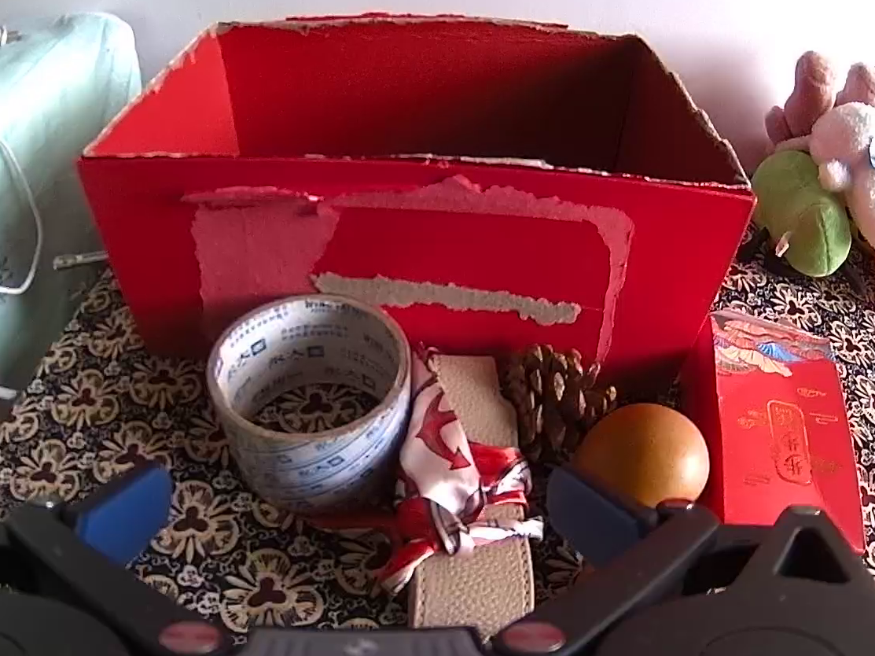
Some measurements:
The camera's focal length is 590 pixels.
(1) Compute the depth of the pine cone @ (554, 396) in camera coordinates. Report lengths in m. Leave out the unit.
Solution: 0.238
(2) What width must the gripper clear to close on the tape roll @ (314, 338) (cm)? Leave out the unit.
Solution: 7.7
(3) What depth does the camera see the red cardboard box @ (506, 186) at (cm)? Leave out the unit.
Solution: 21.6
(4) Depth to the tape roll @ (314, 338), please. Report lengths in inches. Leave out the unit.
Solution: 11.2
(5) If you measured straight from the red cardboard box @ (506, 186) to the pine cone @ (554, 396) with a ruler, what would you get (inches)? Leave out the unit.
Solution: 3.5
